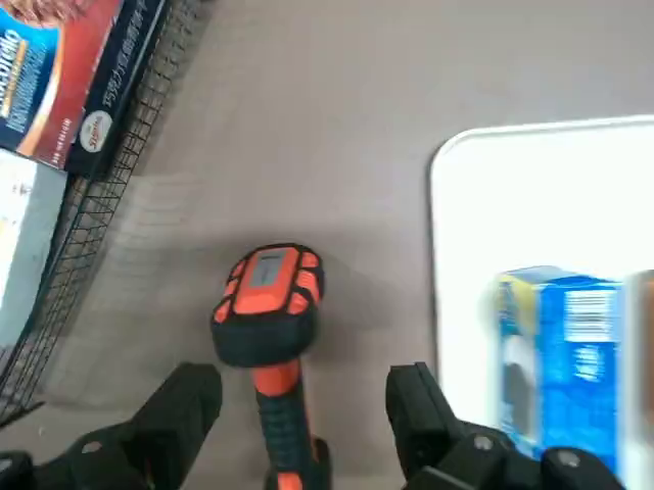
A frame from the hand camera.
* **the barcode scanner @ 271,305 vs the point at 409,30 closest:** The barcode scanner @ 271,305
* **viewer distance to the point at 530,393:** 26.1 cm
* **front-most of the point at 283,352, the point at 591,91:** The point at 283,352
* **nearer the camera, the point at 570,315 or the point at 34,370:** The point at 570,315
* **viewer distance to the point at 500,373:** 30.1 cm
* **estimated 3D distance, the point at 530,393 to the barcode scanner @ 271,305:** 18.3 cm
